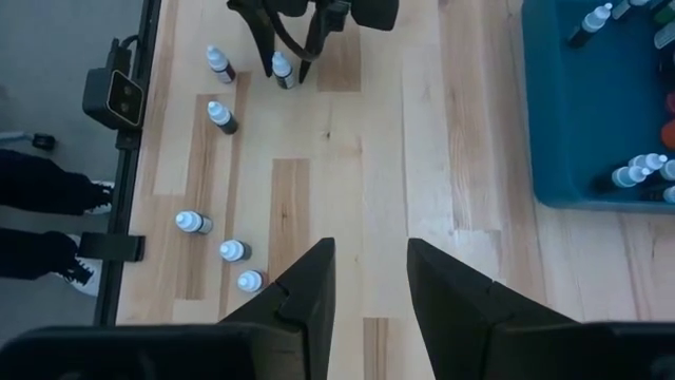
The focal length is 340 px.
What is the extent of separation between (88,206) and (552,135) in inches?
53.70

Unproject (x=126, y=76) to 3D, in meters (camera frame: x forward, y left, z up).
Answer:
(0.337, 0.211, 0.115)

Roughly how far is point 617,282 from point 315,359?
35.7cm

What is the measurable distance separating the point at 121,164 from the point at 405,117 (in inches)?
11.80

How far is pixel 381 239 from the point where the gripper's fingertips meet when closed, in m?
0.222

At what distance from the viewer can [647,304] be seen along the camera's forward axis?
0.305 metres

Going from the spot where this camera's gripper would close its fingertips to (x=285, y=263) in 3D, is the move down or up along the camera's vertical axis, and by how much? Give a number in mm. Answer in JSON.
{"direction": "down", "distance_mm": 49}

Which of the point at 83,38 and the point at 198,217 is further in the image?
the point at 83,38

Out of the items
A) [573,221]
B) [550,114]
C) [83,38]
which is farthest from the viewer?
[83,38]

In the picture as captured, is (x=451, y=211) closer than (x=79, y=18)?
Yes

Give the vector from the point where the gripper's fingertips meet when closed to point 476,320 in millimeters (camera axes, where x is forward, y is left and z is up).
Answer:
(-46, -15, -5)

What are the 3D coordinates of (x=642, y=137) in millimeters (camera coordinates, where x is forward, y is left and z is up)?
(339, -305, 55)

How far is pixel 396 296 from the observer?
0.315 meters

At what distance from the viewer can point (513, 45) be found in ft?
1.207

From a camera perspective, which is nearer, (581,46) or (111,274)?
(111,274)

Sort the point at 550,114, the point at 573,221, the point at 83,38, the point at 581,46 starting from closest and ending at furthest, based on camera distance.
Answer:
the point at 550,114 < the point at 573,221 < the point at 581,46 < the point at 83,38

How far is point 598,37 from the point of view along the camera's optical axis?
36.5cm

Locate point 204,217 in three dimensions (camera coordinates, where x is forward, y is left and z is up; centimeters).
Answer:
(32.3, 12.7, -2.4)

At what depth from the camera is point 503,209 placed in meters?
0.329

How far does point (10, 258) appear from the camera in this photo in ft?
3.053

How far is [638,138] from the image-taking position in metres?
0.339

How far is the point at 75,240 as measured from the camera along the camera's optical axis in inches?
45.91

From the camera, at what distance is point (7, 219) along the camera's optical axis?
1.221 metres

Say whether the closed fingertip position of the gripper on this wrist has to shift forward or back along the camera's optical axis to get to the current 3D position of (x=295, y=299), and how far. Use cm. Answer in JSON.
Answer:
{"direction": "back", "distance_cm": 4.2}

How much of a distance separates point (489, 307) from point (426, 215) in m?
0.274

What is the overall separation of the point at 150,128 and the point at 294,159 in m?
0.161

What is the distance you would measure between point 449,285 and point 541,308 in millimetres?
17
